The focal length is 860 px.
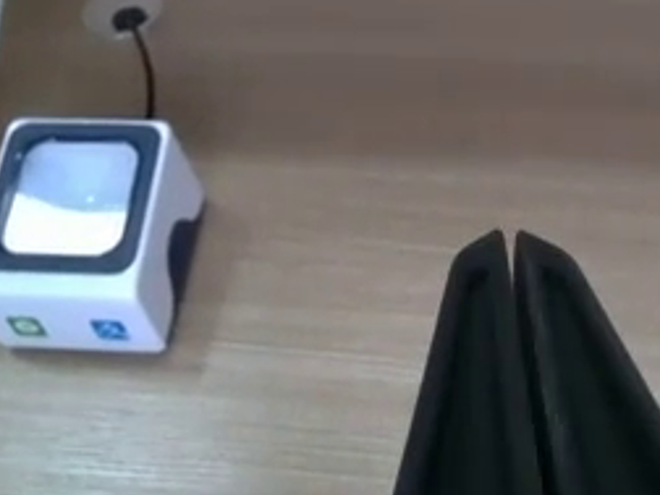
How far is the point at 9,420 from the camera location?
47.1 cm

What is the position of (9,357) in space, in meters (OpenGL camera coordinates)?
(-0.175, -0.062, -0.493)

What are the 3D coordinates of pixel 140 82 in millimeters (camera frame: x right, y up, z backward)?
(-125, 110, -603)

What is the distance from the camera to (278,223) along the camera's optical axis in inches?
20.54

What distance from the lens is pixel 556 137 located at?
0.534 meters

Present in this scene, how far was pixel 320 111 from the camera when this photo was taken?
0.570m

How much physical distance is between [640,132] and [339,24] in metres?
0.223

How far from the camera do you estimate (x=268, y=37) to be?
61.7cm

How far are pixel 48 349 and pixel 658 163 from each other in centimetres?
37.3

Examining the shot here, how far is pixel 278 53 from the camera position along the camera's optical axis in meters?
0.606

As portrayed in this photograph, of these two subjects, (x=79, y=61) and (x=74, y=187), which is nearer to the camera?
(x=74, y=187)

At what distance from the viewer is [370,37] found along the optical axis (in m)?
0.605

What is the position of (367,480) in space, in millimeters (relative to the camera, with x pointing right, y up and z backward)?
(19, -117, -423)

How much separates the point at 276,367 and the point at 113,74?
26.1cm

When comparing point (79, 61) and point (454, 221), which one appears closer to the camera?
point (454, 221)

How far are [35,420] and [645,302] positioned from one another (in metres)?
0.335

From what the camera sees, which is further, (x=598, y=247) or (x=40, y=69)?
(x=40, y=69)

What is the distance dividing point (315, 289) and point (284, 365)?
0.050m

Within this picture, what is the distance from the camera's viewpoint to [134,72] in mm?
612

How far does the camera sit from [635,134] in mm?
526

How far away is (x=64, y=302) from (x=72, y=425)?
6.7cm
